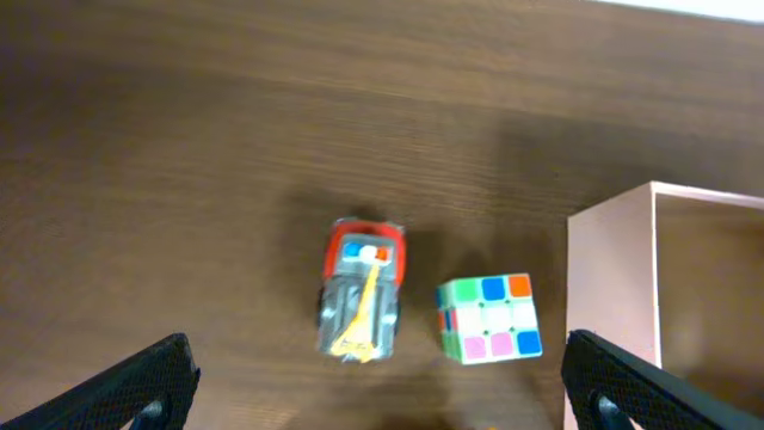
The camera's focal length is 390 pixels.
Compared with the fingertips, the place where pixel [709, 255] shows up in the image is higher.
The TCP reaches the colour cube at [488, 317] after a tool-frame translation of 7.2 cm right, 10.7 cm down and 13.8 cm forward.
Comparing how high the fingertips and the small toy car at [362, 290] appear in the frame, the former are lower.
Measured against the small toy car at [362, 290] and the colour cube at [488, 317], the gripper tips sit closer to the small toy car.
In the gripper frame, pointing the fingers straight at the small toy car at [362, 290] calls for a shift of 1.3 cm left and 8.1 cm down.
